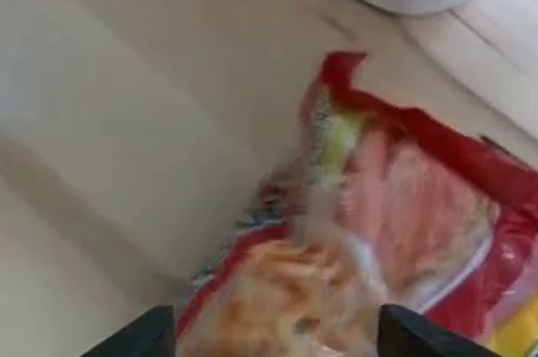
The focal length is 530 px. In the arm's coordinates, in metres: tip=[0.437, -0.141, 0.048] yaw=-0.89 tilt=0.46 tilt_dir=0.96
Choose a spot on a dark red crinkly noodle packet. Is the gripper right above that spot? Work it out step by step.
Dark red crinkly noodle packet: pixel (366, 328)
Where the gripper would land: (290, 332)
Offset right in the picture ≈ 0.016 m
Offset up in the picture ≈ 0.000 m
Picture right, in the arm's axes = (cos(yaw), sin(yaw)) = (cos(-0.89), sin(-0.89)) = (0.629, -0.777)
Picture up, in the arm's axes = (-sin(yaw), cos(yaw)) = (0.777, 0.629)
Move = offset right · picture right + offset up · picture up = 0.016 · (0.629, -0.777) + 0.000 · (0.777, 0.629) = (0.010, -0.012) m
Target = tip + move = (0.437, -0.141) + (0.010, -0.012) = (0.447, -0.153) m
Length of the move = √(0.010² + (-0.012)²) = 0.016 m
Lined up (within 0.02 m)? 0.016 < 0.02, so yes
